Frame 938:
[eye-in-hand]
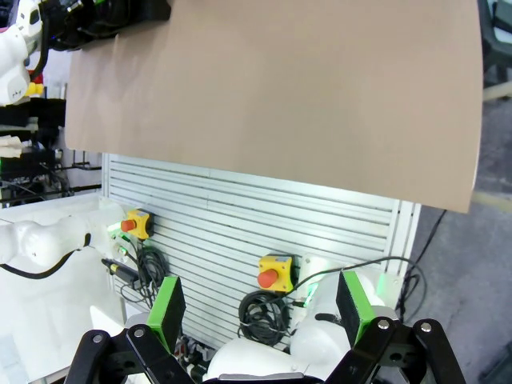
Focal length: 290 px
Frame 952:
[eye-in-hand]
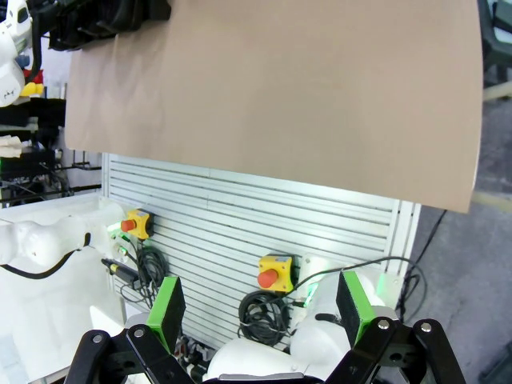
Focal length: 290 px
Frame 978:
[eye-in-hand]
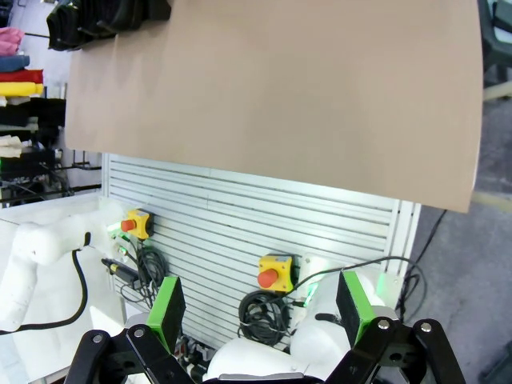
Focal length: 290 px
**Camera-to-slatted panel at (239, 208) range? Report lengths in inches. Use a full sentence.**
Looking through the camera, the slatted panel at (239, 208) is about 29.6 in away.

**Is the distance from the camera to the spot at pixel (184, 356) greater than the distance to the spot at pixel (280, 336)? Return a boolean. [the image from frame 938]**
true

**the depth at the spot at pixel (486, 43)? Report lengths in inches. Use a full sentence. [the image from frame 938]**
The depth of the spot at pixel (486, 43) is 32.6 in.

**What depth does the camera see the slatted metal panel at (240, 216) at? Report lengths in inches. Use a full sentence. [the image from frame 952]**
Judging by eye, the slatted metal panel at (240, 216) is 29.6 in from the camera.

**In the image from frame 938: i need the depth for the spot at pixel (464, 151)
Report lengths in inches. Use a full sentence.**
The distance from the camera to the spot at pixel (464, 151) is 15.0 in.

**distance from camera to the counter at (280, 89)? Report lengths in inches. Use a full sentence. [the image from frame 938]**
From the lens, the counter at (280, 89) is about 20.1 in away.

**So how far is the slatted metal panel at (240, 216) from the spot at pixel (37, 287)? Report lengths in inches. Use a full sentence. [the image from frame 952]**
Between the slatted metal panel at (240, 216) and the spot at pixel (37, 287), the distance is 62.8 in.

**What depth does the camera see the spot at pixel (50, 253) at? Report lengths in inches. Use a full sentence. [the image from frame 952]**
The photo places the spot at pixel (50, 253) at a depth of 26.0 in.

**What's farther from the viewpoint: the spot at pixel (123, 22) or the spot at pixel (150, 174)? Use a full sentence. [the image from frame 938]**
Of the spot at pixel (123, 22) and the spot at pixel (150, 174), the one farther from the camera is the spot at pixel (150, 174).

